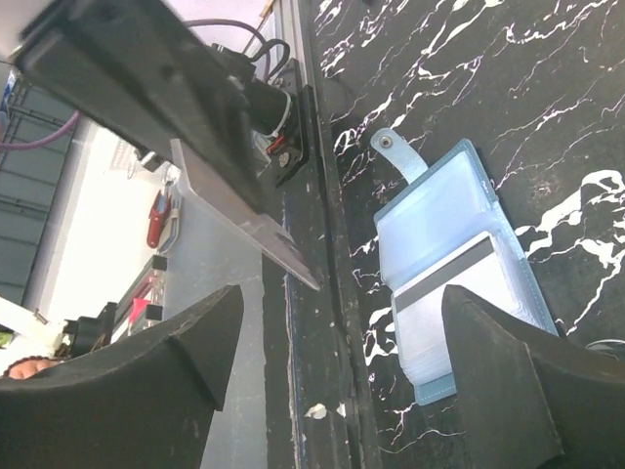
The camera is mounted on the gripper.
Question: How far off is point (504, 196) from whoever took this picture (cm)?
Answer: about 26.5 cm

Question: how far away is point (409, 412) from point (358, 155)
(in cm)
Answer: about 24.1 cm

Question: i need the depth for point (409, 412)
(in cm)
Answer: about 28.5 cm

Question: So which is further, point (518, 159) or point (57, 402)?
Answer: point (518, 159)

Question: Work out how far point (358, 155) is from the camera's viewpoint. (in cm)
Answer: about 41.7 cm

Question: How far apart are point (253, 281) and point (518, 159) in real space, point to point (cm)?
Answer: about 35.6 cm

